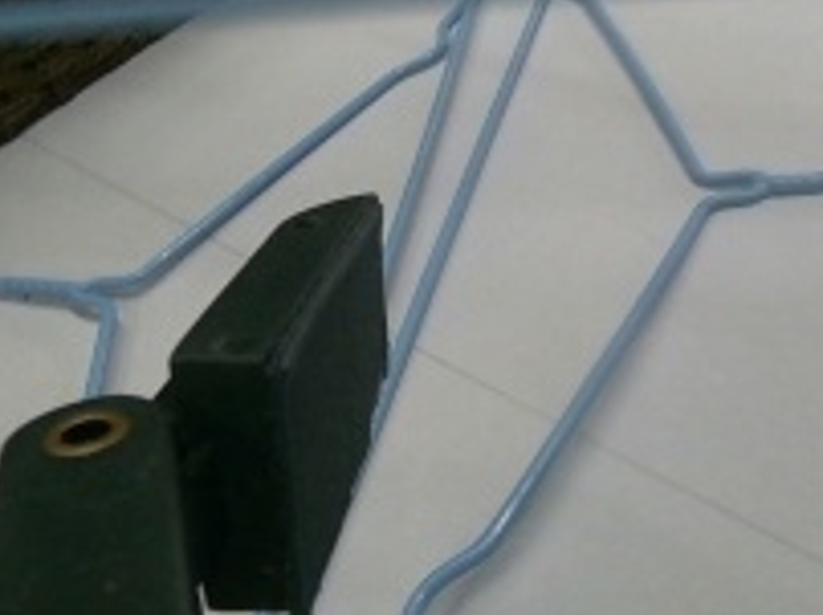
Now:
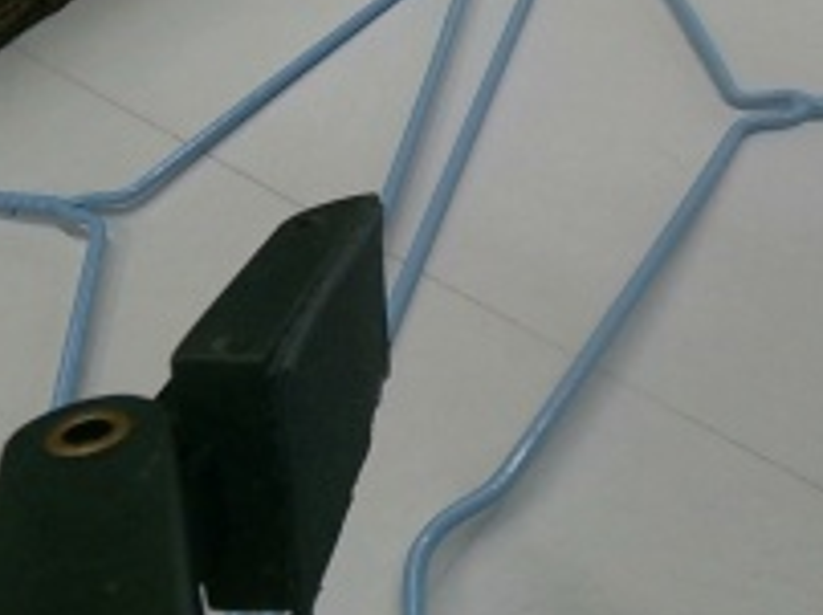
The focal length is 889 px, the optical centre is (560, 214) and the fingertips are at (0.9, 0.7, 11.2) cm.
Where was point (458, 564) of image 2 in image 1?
out of view
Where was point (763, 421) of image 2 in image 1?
[734, 479]
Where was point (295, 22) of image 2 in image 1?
[292, 111]
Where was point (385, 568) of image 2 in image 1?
out of view
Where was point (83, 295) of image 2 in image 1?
[95, 375]
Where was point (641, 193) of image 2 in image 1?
[616, 269]
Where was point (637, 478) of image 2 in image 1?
[615, 536]
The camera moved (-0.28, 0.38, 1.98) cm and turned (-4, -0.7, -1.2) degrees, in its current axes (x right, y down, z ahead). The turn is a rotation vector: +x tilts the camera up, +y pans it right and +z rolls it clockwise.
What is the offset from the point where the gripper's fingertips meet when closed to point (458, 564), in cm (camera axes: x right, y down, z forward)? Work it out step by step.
Match in image 1: out of view, so can't triangulate
Depth by eye ~ 18.3 cm
Right of the camera = (x - centre x) * depth / focal length = (458 - 560) * 18.3 / 889 = -2.1 cm
Down from the camera = (y - centre y) * depth / focal length = (564 - 214) * 18.3 / 889 = 7.2 cm
Offset = (right, down, depth) - fingertips = (-2.1, 7.2, 18.3) - (0.9, 0.7, 11.2) = (-3.0, 6.5, 7.1) cm
Between the fingers? no
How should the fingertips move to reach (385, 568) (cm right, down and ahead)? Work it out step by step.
Match in image 1: out of view, so can't triangulate
Depth by eye ~ 18.5 cm
Right of the camera = (x - centre x) * depth / focal length = (385 - 560) * 18.5 / 889 = -3.6 cm
Down from the camera = (y - centre y) * depth / focal length = (568 - 214) * 18.5 / 889 = 7.4 cm
Offset = (right, down, depth) - fingertips = (-3.6, 7.4, 18.5) - (0.9, 0.7, 11.2) = (-4.5, 6.7, 7.3) cm
Between the fingers? no
